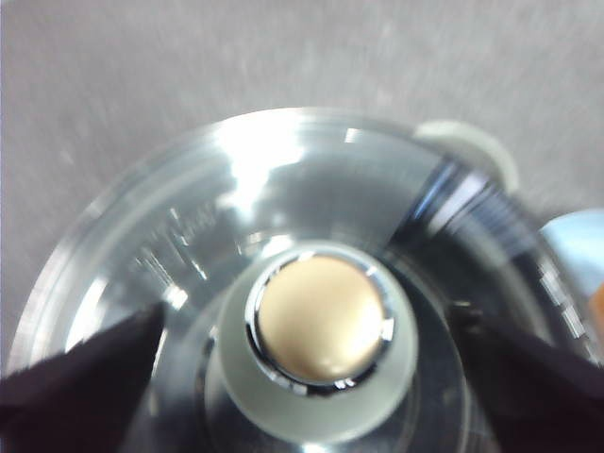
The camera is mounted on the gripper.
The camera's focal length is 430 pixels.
Question: What's the camera depth reading for pixel x=371, y=193? Round it.
Answer: 24cm

Question: what depth is pixel x=281, y=194 at
Round it.
Answer: 24cm

Question: Does pixel x=363, y=380 or pixel x=241, y=228 sit farther from the camera?
Answer: pixel x=241, y=228

